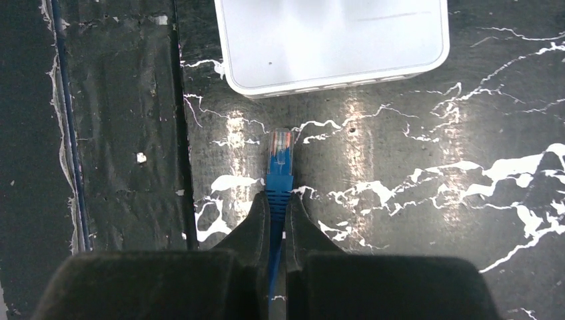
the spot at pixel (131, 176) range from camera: 16.8 centimetres.
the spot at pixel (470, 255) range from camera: 16.4 centimetres.
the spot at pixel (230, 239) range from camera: 8.7 centimetres.
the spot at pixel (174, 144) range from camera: 16.5 centimetres.
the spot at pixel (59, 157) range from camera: 16.5 centimetres.
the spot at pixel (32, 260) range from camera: 17.3 centimetres.
